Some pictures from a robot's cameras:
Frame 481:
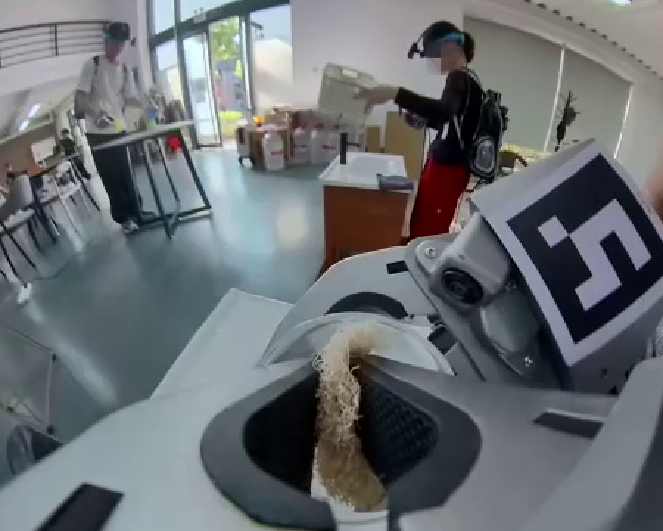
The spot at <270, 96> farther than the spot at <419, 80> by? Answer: 78 cm
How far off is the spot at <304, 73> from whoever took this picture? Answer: 257 cm
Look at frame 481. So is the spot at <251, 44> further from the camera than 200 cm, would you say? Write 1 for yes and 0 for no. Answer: 1
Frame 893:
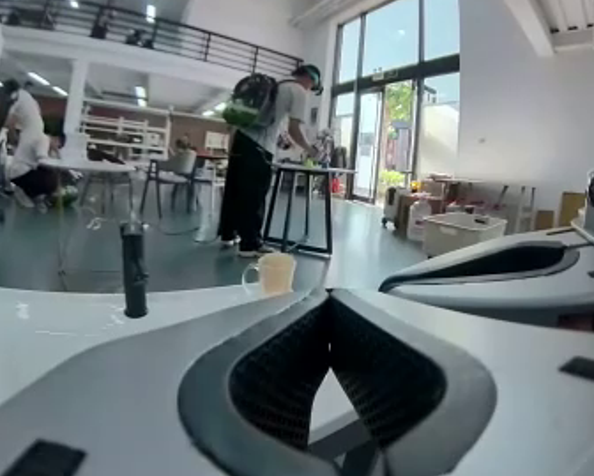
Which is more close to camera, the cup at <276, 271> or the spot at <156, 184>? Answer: The cup at <276, 271>
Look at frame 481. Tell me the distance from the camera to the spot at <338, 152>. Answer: 279 cm
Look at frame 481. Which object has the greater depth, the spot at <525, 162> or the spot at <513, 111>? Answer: The spot at <525, 162>
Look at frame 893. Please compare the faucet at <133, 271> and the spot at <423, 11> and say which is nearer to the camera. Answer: The faucet at <133, 271>
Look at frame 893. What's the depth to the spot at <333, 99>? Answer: 566 cm
